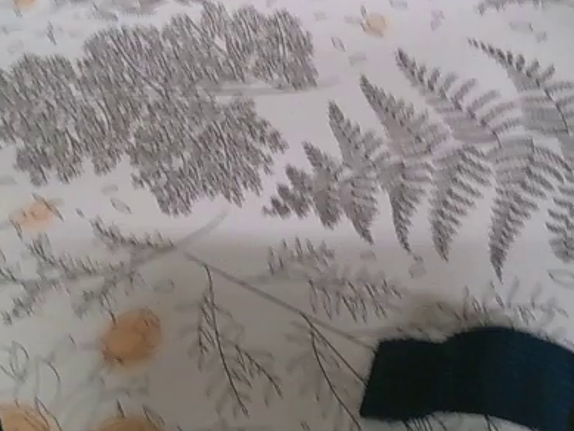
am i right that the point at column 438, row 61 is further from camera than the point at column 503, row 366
Yes.
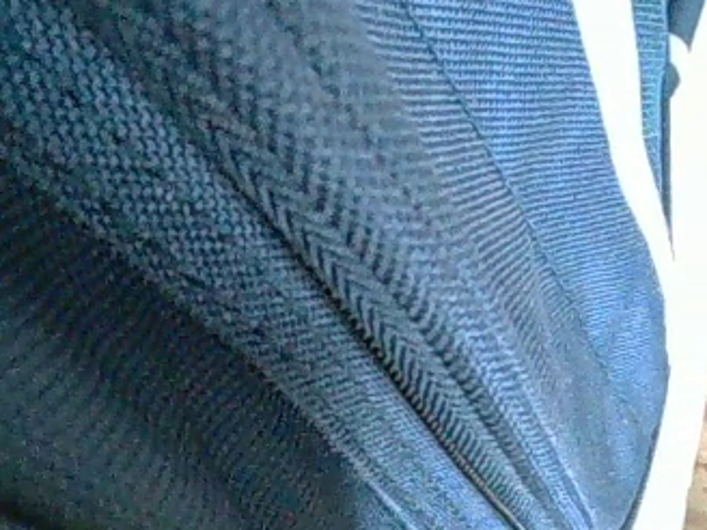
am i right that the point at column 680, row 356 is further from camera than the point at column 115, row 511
Yes.
